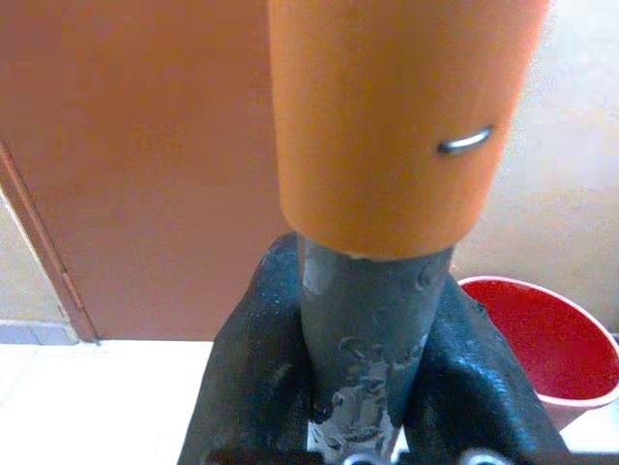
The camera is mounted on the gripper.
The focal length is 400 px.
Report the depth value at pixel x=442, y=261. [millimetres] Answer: Depth: 60 mm.
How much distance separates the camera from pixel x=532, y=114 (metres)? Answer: Looks like 0.629 m.
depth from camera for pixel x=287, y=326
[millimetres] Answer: The depth is 62 mm.
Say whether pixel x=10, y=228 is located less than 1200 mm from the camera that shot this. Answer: yes
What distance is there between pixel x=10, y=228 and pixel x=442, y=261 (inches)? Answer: 37.2 in
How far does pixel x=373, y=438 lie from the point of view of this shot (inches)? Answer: Somewhere near 2.8 in.
